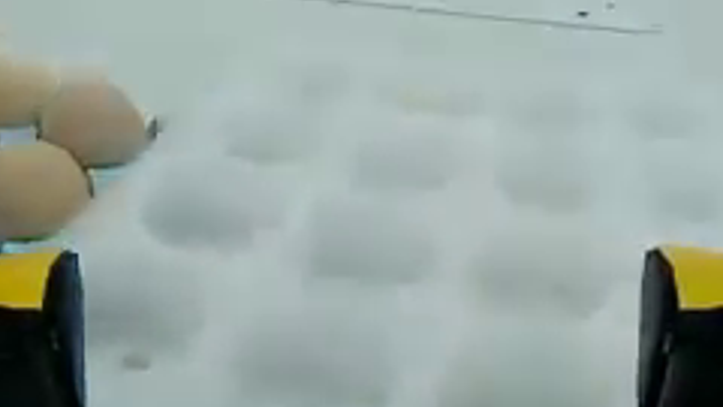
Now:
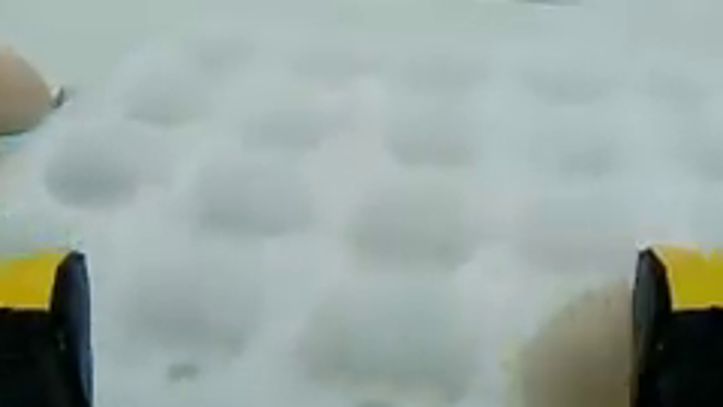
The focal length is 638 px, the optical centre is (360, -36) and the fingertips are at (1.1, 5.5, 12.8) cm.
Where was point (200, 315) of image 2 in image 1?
[324, 366]
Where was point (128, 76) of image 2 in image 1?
[222, 106]
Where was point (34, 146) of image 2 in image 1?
[131, 182]
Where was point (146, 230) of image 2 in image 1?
[263, 276]
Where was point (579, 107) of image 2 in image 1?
[671, 142]
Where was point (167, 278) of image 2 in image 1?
[284, 326]
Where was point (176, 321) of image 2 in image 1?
[291, 370]
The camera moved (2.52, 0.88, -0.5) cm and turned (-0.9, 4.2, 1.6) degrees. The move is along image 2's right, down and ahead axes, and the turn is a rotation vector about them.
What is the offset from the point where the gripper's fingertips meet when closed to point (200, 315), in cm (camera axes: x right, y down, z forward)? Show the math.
In image 1: (324, 366)
Lens distortion: too large to triangulate
Depth ≈ 14.1 cm
Right of the camera ≈ -4.1 cm
Down from the camera ≈ 8.9 cm
From the fingertips = (right, down, depth) - fingertips = (-4.1, 8.9, 14.1) - (1.1, 5.5, 12.8) = (-5.2, 3.4, 1.3) cm
Is that point where the fingertips would close? no
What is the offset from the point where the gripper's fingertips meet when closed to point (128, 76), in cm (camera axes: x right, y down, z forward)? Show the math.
In image 1: (222, 106)
Lens distortion: too large to triangulate
Depth ≈ 25.7 cm
Right of the camera ≈ -9.9 cm
Down from the camera ≈ 4.8 cm
From the fingertips = (right, down, depth) - fingertips = (-9.9, 4.8, 25.7) - (1.1, 5.5, 12.8) = (-11.0, -0.7, 12.9) cm
Is that point where the fingertips would close? no
